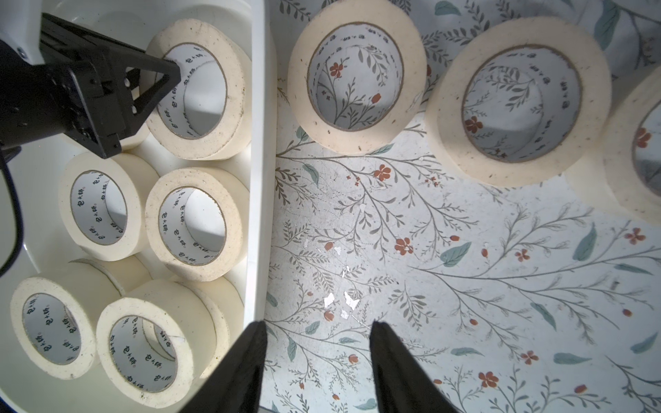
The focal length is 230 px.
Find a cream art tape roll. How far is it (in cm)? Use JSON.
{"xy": [356, 62], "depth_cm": 22.6}
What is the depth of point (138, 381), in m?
0.243
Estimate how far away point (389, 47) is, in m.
0.198
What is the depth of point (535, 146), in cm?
19.5
